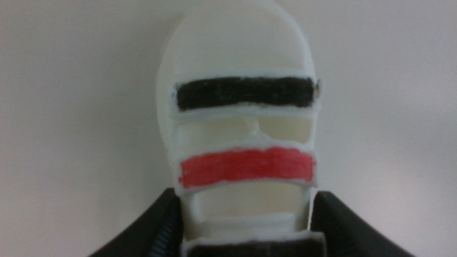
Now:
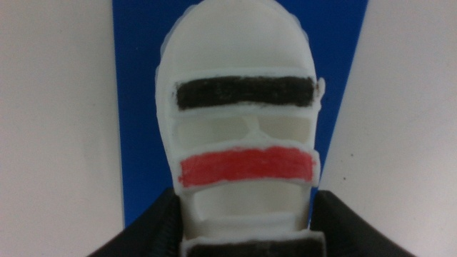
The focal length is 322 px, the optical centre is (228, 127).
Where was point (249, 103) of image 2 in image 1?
moved
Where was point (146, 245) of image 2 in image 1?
on the gripper
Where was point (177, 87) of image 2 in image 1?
moved
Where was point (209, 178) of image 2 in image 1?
moved
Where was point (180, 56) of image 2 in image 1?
moved
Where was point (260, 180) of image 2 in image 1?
moved
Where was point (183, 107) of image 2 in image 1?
moved
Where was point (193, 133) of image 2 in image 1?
moved
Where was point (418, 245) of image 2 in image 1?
out of view
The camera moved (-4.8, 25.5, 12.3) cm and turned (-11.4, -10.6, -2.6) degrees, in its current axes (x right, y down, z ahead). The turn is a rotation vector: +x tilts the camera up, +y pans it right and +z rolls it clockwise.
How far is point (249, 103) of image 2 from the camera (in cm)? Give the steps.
Match in image 1: it moved, so can't triangulate
Estimated depth: about 10.6 cm
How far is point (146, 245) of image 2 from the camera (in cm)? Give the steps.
Match in image 1: it moves with the camera, so can't triangulate
Estimated depth: about 8.0 cm
